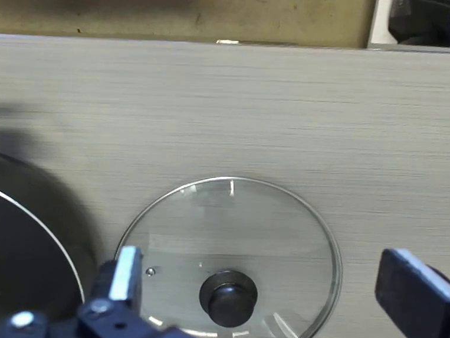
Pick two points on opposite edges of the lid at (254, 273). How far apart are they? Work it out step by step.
Real span ≈ 23.9 cm
Endpoints: (137, 218), (331, 309)
Apparent span = √((331 - 137)² + (309 - 218)²) = 214 px
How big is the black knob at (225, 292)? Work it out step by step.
Real span ≈ 5.5 cm
Endpoints: (212, 275), (248, 319)
Apparent span = √((248 - 212)² + (319 - 275)²) = 57 px
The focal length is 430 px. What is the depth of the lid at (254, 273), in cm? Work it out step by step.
Distance = focal length × real span / apparent span = 430 × 23.9 / 214 = 48.0 cm
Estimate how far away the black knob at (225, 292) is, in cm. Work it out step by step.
Distance = focal length × real span / apparent span = 430 × 5.5 / 57 = 41.5 cm
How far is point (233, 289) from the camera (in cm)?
42.0
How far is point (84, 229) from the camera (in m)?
0.42
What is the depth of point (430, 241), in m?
0.46
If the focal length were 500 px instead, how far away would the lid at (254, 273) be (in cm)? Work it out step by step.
Distance = focal length × real span / apparent span = 500 × 23.9 / 214 = 55.8 cm
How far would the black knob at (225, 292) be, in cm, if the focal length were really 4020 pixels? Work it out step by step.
Distance = focal length × real span / apparent span = 4020 × 5.5 / 57 = 387.9 cm
